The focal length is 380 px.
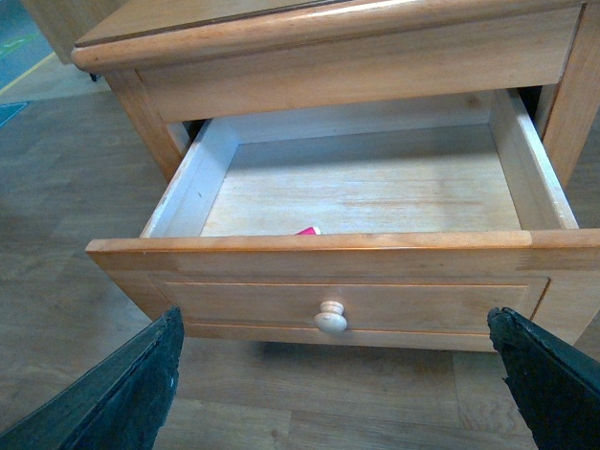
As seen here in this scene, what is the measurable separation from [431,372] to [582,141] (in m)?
0.38

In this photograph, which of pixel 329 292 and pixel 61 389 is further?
pixel 61 389

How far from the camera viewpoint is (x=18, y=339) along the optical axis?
31.24 inches

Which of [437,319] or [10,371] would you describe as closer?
[437,319]

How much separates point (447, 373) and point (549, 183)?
1.218 feet

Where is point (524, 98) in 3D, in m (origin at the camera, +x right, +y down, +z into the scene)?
(0.217, -0.123, 0.366)

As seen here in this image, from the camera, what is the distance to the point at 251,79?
1.157 feet

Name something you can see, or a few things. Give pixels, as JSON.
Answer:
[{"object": "pink marker", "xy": [308, 230]}]

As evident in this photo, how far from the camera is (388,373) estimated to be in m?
0.58

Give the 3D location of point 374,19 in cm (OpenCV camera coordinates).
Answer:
(5.6, -15.5, 28.8)

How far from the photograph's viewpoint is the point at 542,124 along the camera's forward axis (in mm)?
350

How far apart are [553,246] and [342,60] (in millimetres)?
217

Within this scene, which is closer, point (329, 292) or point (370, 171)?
point (329, 292)

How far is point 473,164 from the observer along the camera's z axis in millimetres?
423

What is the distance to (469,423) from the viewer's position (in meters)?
0.51

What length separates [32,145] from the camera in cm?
142.5

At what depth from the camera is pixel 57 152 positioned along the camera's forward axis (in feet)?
4.38

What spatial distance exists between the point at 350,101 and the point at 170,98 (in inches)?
7.01
